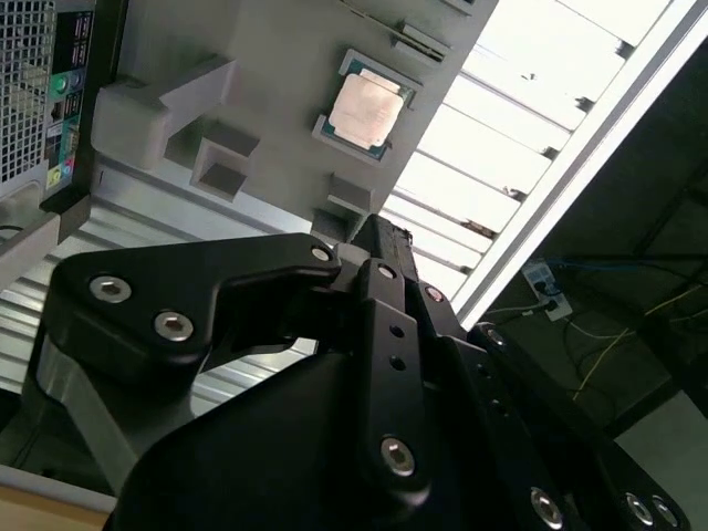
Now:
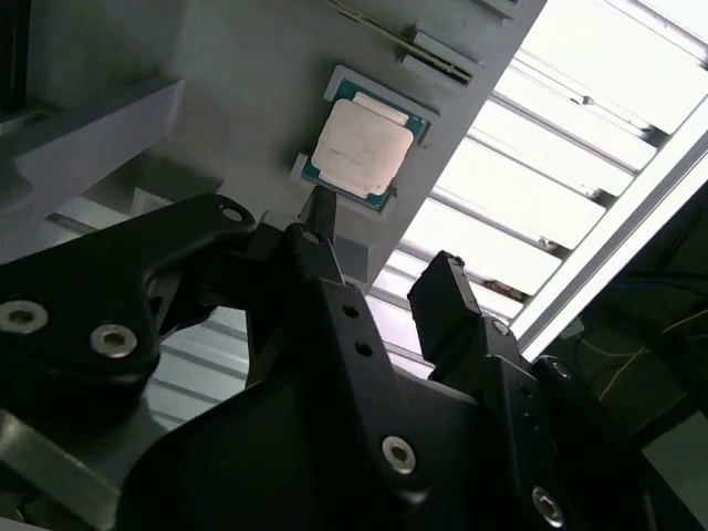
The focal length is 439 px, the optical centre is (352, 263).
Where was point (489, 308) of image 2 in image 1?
[467, 245]
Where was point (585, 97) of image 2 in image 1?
[532, 75]
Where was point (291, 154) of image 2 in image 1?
[313, 115]
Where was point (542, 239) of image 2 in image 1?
[505, 187]
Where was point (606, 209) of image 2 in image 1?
[552, 161]
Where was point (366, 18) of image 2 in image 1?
[369, 15]
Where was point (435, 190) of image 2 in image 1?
[420, 147]
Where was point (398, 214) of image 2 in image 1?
[393, 163]
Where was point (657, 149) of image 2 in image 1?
[586, 113]
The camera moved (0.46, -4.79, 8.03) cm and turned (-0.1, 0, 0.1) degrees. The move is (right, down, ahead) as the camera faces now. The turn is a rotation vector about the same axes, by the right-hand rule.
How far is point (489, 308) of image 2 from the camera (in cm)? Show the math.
Same point in image 1: (467, 245)
Lens distortion: small
Without the rotation = (467, 245) rotated by (0.1, 0, -0.1) degrees = (467, 244)
Parallax in y = 244 - 308 = -64 px
Pixels from centre = 244 - 263 = -19 px
Depth = (focal length × move down - pixels from centre × move ahead) / parallax = (439 × (-4.79) - (-19) × 8.03) / (-64) = (-2102.81 - (-152.57)) / (-64) = -1950.24 / (-64) = 30.5 cm
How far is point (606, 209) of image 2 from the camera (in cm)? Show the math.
Same point in image 1: (552, 161)
Lens distortion: small
Without the rotation = (552, 161) rotated by (0.1, 0, -0.1) degrees = (552, 160)
Parallax in x = 552 - 606 = -54 px
Pixels from centre = 552 - 352 = 200 px
Depth = (focal length × move right - pixels from centre × move ahead) / parallax = (439 × 0.46 - 200 × 8.03) / (-54) = (201.94 - 1606) / (-54) = -1404.06 / (-54) = 26.0 cm
